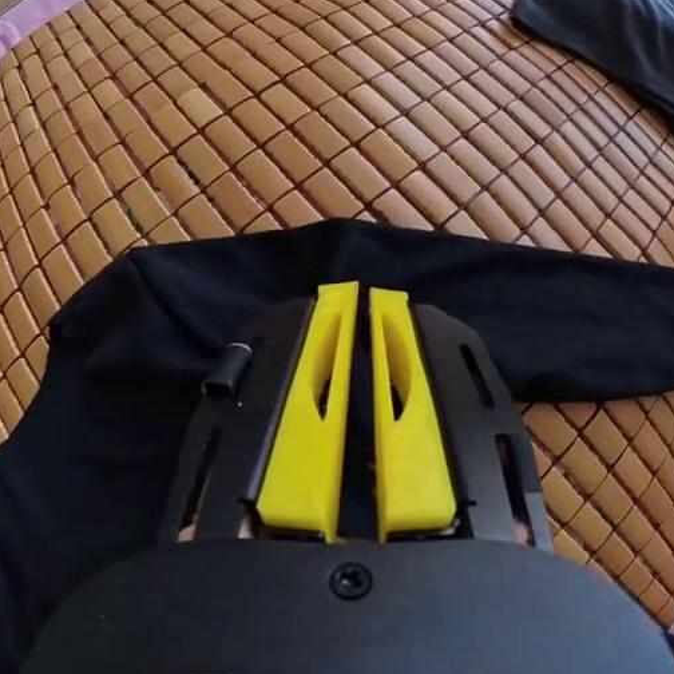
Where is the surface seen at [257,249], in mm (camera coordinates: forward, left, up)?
(258, 57, 61)

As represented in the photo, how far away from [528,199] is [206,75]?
31.0 cm

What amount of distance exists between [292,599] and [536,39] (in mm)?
501

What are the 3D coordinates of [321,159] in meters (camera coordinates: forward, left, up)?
(0.270, 0.014, 0.137)

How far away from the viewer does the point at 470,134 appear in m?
0.276

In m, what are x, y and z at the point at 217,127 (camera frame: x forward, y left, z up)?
(0.271, 0.103, 0.169)

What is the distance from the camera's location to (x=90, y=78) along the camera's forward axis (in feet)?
0.913

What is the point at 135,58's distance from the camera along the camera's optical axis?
28.2cm

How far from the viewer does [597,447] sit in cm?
24.6

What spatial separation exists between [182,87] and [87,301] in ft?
0.672

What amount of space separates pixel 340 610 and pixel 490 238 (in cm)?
27.3

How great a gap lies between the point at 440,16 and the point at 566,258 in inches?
11.44

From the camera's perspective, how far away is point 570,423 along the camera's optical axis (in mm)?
249

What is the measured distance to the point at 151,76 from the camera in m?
0.279

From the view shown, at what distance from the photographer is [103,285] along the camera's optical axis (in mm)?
249

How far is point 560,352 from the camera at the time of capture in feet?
0.820

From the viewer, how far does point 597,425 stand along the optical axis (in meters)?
0.248
